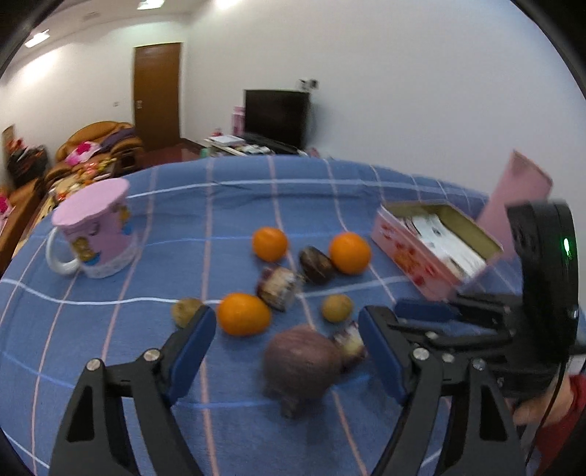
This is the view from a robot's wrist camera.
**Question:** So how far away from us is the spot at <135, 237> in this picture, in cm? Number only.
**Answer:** 22.4

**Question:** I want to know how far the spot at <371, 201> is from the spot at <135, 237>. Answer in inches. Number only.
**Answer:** 13.5

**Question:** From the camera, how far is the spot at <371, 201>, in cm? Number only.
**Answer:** 33.7

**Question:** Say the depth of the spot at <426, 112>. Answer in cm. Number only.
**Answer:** 87.8

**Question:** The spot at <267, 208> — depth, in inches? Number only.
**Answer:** 11.9

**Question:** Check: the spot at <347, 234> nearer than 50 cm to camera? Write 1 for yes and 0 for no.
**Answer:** 1

